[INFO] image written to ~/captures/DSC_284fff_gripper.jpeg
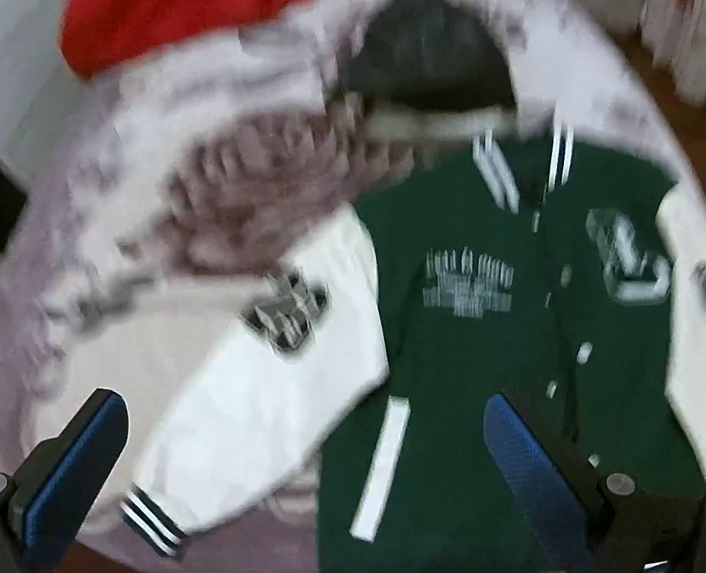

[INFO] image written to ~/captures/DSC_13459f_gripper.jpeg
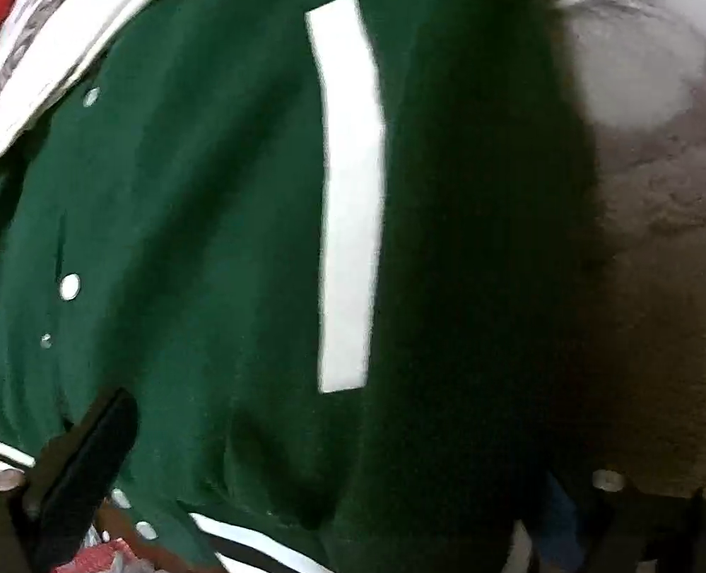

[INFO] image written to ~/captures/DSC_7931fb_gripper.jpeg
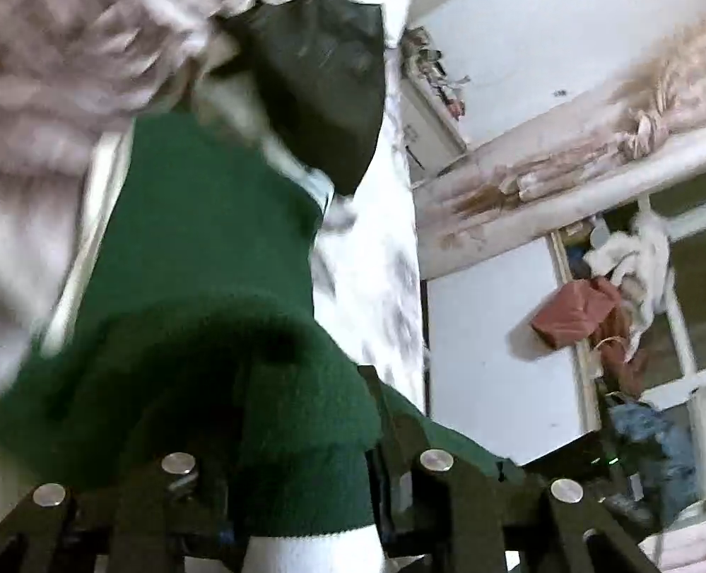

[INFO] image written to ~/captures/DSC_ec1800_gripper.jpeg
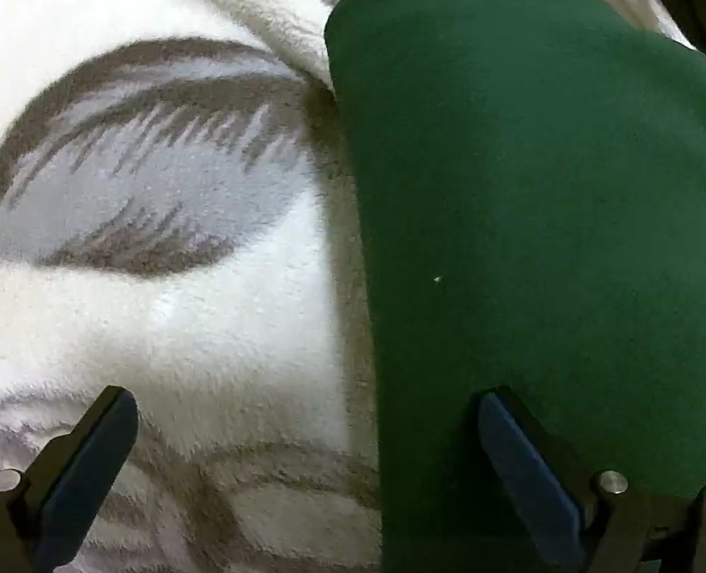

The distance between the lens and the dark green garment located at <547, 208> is 13 centimetres.
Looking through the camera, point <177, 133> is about 18 centimetres away.
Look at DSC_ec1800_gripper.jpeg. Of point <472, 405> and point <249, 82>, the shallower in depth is point <472, 405>.
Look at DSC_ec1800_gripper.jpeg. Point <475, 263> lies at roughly 13 centimetres from the camera.
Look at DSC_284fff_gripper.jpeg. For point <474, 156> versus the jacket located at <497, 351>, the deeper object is point <474, 156>.
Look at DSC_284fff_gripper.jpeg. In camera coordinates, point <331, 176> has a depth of 67 centimetres.
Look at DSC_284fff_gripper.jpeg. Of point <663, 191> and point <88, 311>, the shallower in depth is point <663, 191>.
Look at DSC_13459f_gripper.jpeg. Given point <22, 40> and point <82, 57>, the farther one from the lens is point <22, 40>.
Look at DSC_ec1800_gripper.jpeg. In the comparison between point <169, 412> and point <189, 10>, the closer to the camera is point <169, 412>.
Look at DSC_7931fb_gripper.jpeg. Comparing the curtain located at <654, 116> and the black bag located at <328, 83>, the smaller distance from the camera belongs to the black bag.
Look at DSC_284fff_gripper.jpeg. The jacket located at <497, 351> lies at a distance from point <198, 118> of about 72 centimetres.
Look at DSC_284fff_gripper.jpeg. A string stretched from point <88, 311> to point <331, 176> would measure 48 centimetres.
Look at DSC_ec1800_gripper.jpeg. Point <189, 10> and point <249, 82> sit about 6 centimetres from each other.
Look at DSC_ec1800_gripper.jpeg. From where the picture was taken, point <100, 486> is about 8 centimetres away.
